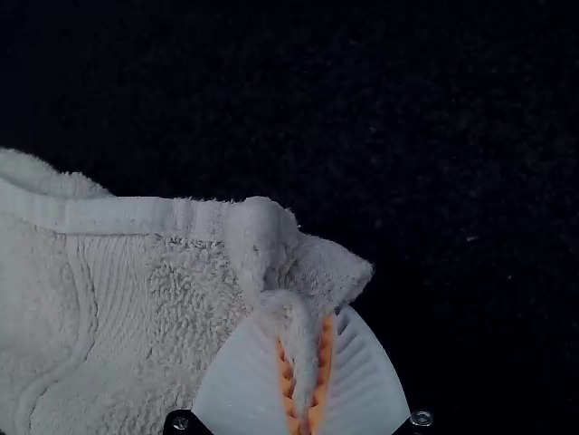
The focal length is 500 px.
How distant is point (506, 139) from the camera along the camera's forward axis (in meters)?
0.110

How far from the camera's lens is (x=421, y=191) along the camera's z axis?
116mm

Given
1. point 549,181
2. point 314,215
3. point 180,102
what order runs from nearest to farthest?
1. point 549,181
2. point 314,215
3. point 180,102

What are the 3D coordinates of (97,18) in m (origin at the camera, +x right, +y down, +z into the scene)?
(-0.086, -0.089, 0.181)

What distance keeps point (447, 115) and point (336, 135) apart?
1.16 inches

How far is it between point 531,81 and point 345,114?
0.052 m

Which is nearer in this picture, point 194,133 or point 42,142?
point 194,133

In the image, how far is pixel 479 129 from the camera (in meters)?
0.113

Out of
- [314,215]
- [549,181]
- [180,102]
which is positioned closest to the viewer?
[549,181]

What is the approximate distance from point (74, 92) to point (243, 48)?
0.076 meters

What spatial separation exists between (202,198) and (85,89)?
0.079 m

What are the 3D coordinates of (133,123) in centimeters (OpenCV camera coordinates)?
(-5.4, -3.4, 15.5)

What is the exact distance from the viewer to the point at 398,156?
119mm

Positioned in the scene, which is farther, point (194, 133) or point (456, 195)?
point (194, 133)

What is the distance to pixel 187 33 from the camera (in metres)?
0.156

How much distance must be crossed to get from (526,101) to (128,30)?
5.65 inches

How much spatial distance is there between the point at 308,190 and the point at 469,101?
48 mm

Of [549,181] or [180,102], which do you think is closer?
[549,181]

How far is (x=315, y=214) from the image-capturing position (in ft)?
0.407

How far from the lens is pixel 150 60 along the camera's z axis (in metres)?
0.160

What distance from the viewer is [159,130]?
0.490ft

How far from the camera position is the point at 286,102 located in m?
0.135

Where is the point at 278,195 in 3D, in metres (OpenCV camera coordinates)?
(-0.005, -0.008, 0.129)
